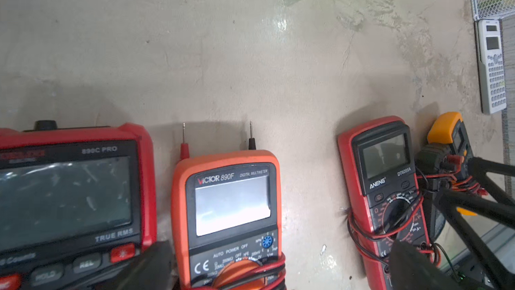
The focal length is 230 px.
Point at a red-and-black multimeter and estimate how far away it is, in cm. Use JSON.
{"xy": [376, 146], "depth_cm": 25.3}
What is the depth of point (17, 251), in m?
0.109
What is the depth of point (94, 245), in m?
0.123
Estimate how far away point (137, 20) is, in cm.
17.6
